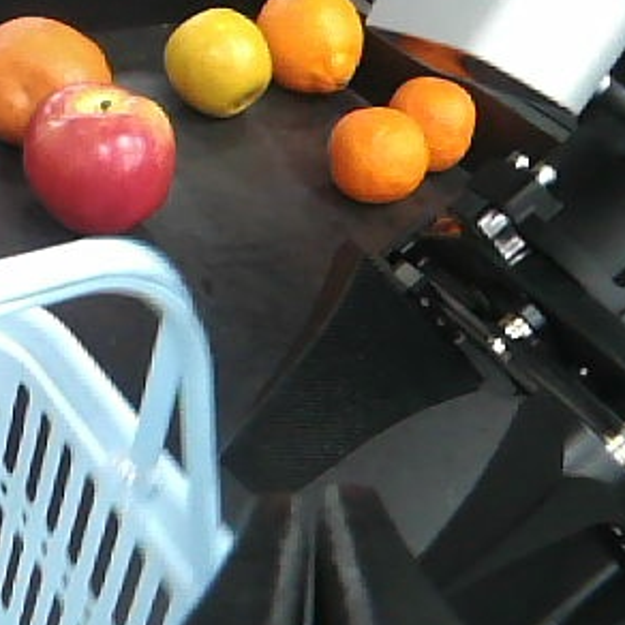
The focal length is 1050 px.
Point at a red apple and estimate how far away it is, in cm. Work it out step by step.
Pixel: (97, 140)
Edge pixels: (24, 158), (174, 158)
Size in pixels = 174 - 24 = 150 px
Actual size ≈ 9.0 cm
Distance = focal length × actual size / size in pixels = 1050 × 9.0 / 150 = 63.0 cm
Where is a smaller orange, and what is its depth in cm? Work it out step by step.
Pixel: (377, 150)
Edge pixels: (330, 155), (427, 155)
Size in pixels = 427 - 330 = 97 px
Actual size ≈ 7.0 cm
Distance = focal length × actual size / size in pixels = 1050 × 7.0 / 97 = 75.8 cm
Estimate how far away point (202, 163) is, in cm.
78.3
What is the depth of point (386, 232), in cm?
77.1
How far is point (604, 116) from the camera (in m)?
0.235
